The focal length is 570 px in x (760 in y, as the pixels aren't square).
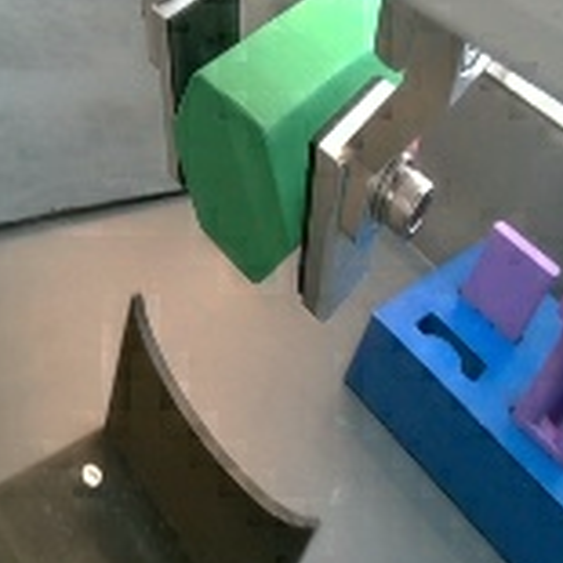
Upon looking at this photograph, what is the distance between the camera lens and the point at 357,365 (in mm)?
419

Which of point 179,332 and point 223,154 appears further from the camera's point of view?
point 179,332

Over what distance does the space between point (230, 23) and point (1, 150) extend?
0.298 metres

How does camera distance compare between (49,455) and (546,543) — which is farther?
(546,543)

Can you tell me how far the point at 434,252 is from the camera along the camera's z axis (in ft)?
2.059

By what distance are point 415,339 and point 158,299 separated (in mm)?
183

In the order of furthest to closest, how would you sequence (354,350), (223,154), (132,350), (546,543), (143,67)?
1. (143,67)
2. (354,350)
3. (546,543)
4. (132,350)
5. (223,154)

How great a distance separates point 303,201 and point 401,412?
0.299m

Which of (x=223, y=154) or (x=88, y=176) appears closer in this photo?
(x=223, y=154)

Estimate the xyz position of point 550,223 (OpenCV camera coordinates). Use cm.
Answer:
(26.0, -4.2, 57.4)

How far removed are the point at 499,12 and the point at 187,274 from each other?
0.379 m

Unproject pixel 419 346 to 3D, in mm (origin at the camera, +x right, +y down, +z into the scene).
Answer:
(95, 34, 399)

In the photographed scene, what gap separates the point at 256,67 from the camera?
12.5 centimetres

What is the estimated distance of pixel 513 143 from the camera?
58.9cm

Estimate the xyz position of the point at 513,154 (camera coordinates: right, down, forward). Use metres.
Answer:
(0.231, -0.094, 0.590)

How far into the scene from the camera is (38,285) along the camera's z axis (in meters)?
0.361

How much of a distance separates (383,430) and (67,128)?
289mm

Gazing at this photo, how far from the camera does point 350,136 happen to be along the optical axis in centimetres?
11.6

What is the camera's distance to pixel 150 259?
0.428 meters

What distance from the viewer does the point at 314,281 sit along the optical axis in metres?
0.131

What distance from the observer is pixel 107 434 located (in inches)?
11.77

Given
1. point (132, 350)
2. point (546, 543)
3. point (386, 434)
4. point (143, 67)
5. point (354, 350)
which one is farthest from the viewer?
point (143, 67)

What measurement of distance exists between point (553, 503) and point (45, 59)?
415 mm
